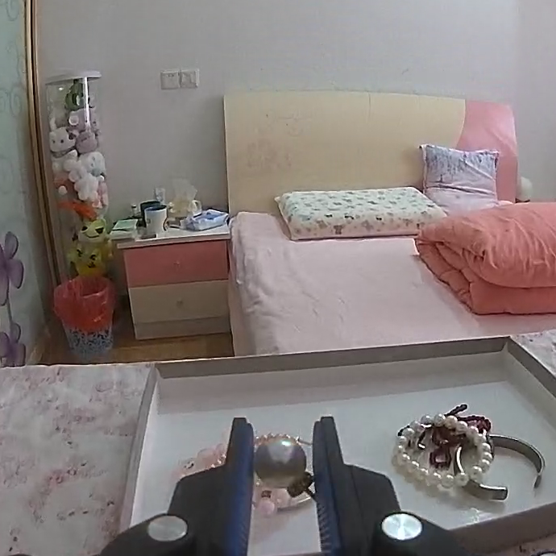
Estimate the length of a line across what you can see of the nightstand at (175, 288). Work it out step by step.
True size ≈ 46.0 cm
Opposite edges: (172, 228), (179, 335)
Size in pixels = √((179 − 172)² + (335 − 228)²) = 107 px
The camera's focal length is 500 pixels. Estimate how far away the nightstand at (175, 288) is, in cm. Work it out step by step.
Depth = focal length × true size / size in pixels = 500 × 46.0 / 107 = 215.0 cm
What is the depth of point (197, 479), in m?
0.094
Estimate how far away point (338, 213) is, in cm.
188.7
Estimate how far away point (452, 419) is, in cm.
34.1
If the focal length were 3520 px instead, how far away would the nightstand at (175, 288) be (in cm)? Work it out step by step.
Depth = focal length × true size / size in pixels = 3520 × 46.0 / 107 = 1513.3 cm
